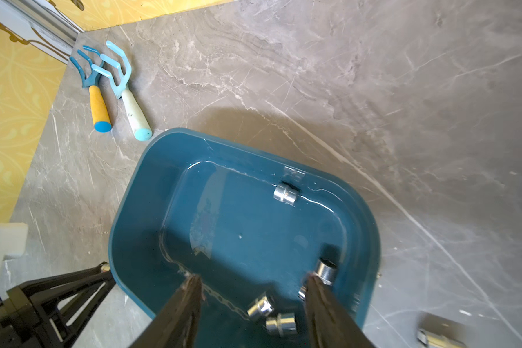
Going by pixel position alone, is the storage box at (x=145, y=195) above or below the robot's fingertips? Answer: Above.
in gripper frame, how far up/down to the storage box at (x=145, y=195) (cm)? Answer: Down: 3.8 cm.
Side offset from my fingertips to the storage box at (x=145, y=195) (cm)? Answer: Left: 12.5 cm.
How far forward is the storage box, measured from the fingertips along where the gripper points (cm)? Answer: ~13.8 cm.
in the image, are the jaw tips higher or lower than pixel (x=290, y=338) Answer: Higher.
